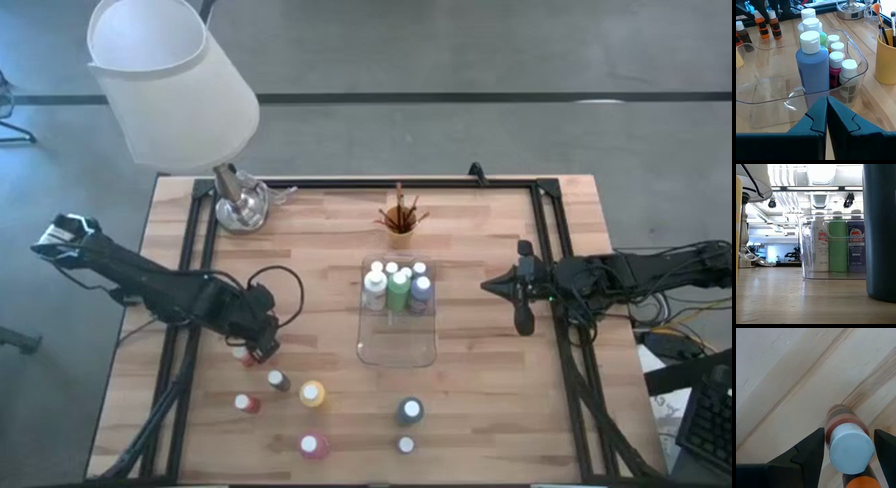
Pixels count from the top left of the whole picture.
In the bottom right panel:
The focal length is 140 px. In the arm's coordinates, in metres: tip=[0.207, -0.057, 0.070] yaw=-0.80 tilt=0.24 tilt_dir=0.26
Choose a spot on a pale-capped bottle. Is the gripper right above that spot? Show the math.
Pale-capped bottle: at (846, 444)
Spot straight below the gripper: (850, 434)
Offset right in the image ≈ -0.008 m
Offset up in the image ≈ 0.003 m
Image right, in the arm's axes = (cos(yaw), sin(yaw)) = (cos(-0.80), sin(-0.80)) = (0.697, -0.717)
Image up, in the arm's axes = (-sin(yaw), cos(yaw)) = (0.717, 0.697)
Move = offset right × image right + offset up × image up = -0.008 × (0.697, -0.717) + 0.003 × (0.717, 0.697) = (-0.003, 0.008) m
Target = tip + move = (0.207, -0.057) + (-0.003, 0.008) = (0.204, -0.049) m
Distance to move = √((-0.003)² + 0.008²) = 0.009 m
Lined up (within 0.02 m)? 0.009 < 0.02, so yes
